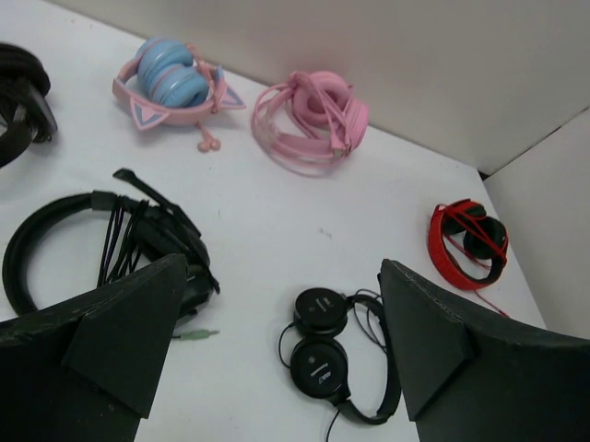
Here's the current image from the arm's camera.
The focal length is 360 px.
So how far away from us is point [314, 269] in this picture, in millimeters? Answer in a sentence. Its depth is about 535 millimetres.
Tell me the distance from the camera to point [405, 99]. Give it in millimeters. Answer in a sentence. Point [405, 99] sits about 756 millimetres away.
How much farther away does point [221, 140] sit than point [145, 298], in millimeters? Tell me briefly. Roughly 458 millimetres.
